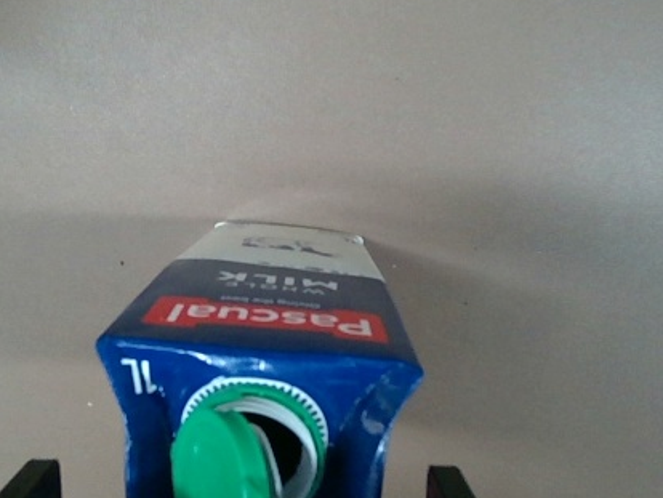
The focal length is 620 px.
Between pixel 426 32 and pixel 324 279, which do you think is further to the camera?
pixel 426 32

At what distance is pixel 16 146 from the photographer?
0.303 meters

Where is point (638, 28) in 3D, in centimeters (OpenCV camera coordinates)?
(14.4, -10.4, 30.6)

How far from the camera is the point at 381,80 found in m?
0.305

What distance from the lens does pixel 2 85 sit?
298mm

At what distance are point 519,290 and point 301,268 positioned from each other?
6.09 inches

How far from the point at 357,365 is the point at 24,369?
262 mm

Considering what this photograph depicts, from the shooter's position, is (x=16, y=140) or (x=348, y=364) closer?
(x=348, y=364)

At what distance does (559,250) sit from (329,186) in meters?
0.122

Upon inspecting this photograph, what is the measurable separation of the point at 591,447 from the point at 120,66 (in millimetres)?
317

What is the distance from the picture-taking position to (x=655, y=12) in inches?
12.01

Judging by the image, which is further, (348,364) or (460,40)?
(460,40)

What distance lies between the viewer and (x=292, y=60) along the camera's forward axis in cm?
30.2

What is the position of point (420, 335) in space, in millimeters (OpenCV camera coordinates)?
(46, 45, 329)

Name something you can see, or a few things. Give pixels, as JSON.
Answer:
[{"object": "milk", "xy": [255, 420]}]

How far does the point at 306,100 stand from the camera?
0.305 m

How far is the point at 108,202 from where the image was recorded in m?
0.310

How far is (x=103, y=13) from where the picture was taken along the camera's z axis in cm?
29.4
